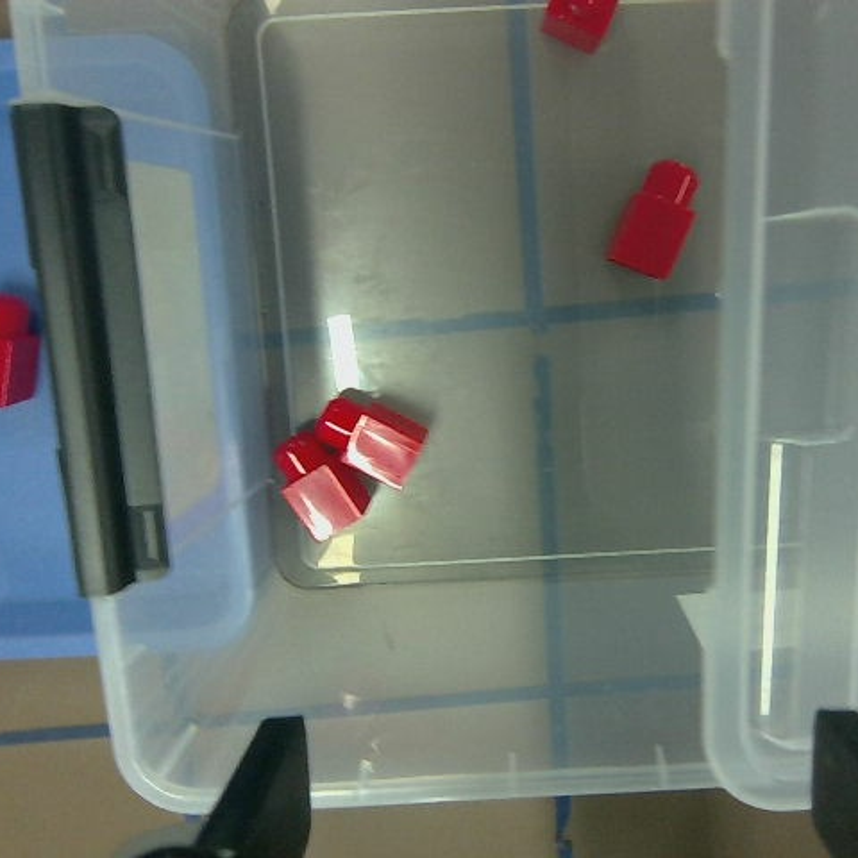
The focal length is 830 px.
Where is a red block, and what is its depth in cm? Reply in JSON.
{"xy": [658, 218], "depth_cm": 42.3}
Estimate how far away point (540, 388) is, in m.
0.474
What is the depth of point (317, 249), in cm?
45.4
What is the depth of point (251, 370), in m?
0.452
